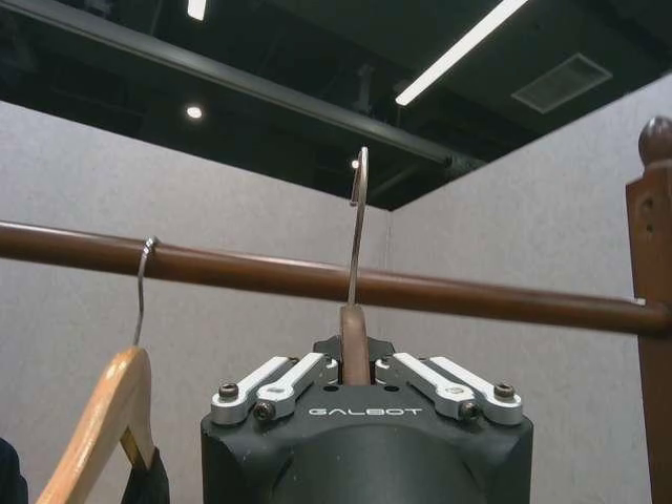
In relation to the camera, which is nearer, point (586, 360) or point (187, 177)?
point (586, 360)

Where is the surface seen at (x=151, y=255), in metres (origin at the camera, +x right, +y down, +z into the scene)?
(-0.105, 0.001, 0.239)

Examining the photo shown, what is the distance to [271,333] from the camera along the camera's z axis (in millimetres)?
1027

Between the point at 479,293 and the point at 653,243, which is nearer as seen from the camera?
the point at 479,293

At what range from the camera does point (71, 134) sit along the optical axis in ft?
2.917

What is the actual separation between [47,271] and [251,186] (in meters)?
0.481

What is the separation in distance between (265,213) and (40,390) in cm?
60.0

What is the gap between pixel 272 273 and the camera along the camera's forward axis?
0.800 ft

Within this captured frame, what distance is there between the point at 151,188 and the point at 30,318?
0.360 meters

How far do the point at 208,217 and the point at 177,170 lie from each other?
132 mm

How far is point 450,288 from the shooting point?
0.845ft

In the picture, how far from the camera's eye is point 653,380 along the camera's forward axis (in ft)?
0.887

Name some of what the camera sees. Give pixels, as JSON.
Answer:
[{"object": "metal hook", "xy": [359, 210]}]

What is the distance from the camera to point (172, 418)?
867 mm

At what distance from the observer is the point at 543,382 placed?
69.4cm

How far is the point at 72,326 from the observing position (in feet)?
2.738

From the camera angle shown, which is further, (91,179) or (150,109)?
(150,109)

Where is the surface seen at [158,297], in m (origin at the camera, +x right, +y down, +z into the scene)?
(-0.382, 0.097, 0.901)
